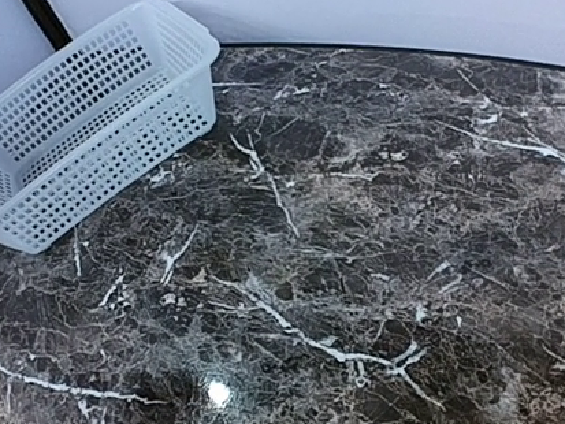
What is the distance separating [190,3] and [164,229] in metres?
0.370

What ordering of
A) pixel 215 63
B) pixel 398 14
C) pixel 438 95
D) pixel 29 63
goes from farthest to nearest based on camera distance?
1. pixel 29 63
2. pixel 215 63
3. pixel 398 14
4. pixel 438 95

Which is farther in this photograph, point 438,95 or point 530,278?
point 438,95

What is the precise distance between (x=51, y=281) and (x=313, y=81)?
0.382m

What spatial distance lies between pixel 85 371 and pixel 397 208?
0.325 meters

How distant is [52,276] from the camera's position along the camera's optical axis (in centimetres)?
47.9

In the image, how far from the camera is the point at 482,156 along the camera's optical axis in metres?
0.417

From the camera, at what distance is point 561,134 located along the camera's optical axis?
1.333ft

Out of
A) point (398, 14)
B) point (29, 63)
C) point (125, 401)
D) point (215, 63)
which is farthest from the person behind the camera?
point (29, 63)

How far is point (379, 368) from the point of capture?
1.084ft

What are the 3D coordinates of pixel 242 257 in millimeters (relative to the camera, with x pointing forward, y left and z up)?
(424, 36, -42)

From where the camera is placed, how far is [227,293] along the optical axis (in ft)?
1.332

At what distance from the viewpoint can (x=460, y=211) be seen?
0.390 metres

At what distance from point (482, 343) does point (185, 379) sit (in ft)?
0.782

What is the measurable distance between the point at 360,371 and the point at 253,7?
0.498m

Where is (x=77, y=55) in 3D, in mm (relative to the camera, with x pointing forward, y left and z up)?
(593, 288, 222)

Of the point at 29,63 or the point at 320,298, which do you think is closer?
the point at 320,298

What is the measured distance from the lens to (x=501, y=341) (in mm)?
315

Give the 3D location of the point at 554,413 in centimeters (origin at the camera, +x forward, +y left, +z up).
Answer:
(27.1, -19.2, -14.1)

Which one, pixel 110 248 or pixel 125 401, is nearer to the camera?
pixel 125 401

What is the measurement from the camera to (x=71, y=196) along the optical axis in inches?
18.40

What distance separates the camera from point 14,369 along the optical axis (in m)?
0.418

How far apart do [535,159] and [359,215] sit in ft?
0.590
